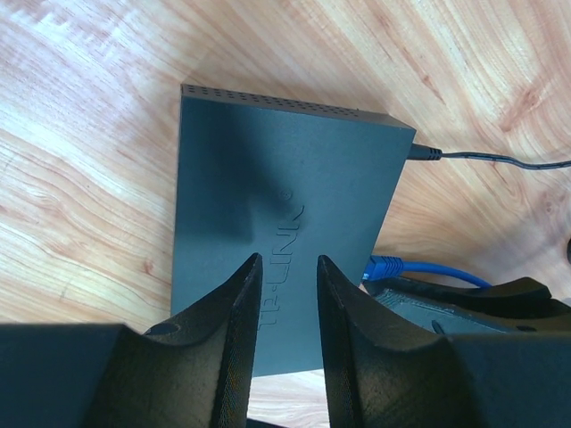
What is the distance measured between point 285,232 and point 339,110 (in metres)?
0.060

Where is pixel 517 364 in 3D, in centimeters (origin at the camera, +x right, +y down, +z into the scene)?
(2.0, 1.3, 3.1)

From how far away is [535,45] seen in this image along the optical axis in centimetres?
17.4

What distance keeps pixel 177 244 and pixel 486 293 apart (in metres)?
0.195

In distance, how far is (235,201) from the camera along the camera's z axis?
145 mm

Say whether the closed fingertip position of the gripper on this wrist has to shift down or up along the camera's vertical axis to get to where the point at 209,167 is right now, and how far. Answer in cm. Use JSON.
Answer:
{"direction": "up", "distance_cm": 3.9}

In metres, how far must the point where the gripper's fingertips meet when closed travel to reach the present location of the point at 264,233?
0.019

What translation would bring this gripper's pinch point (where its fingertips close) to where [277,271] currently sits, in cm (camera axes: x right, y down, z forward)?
(-0.6, 0.6, 2.2)

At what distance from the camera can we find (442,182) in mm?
204

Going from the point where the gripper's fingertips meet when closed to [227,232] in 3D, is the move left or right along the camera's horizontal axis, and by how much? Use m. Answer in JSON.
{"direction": "left", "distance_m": 0.026}

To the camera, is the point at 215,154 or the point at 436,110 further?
the point at 436,110

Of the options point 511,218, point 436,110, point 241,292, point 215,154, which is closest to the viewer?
point 241,292

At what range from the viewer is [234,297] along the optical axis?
0.097 meters

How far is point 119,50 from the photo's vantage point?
12.8cm

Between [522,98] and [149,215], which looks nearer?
[149,215]

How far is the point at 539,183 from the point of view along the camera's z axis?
22.7 cm

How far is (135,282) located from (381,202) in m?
0.132

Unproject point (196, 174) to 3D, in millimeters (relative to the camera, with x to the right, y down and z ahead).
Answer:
(-36, -16, 134)

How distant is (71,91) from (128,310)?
116 millimetres

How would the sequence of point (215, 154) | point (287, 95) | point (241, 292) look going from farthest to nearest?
point (287, 95) > point (215, 154) > point (241, 292)

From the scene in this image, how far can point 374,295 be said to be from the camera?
0.202m

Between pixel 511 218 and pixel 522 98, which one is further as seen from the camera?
pixel 511 218

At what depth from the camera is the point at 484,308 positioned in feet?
0.728

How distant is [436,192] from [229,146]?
0.133 meters

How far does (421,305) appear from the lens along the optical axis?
191mm

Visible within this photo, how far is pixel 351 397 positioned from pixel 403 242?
0.167m

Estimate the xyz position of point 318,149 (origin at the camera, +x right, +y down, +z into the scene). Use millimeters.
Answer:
(11, -28, 143)
